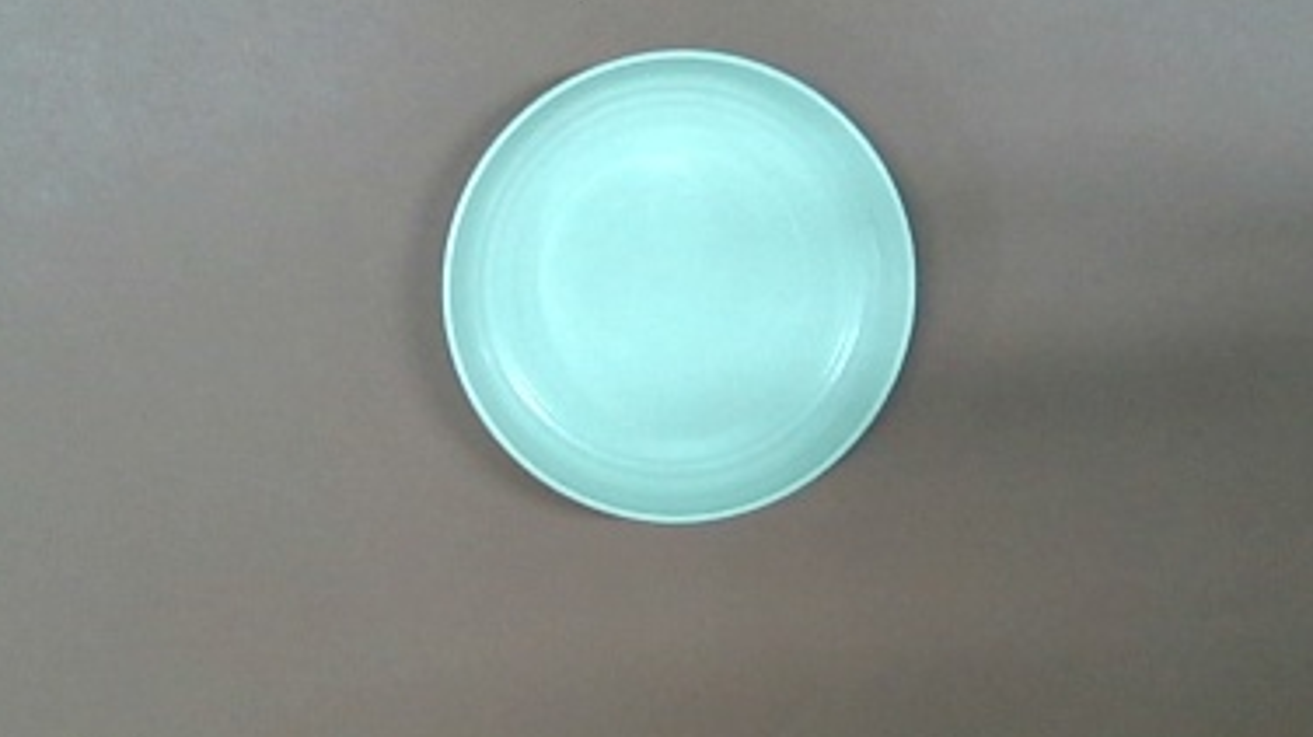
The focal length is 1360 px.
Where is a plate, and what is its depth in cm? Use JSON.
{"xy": [679, 263], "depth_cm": 54.1}
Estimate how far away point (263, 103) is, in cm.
53.2
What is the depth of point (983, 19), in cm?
52.8
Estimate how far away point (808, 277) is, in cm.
53.9
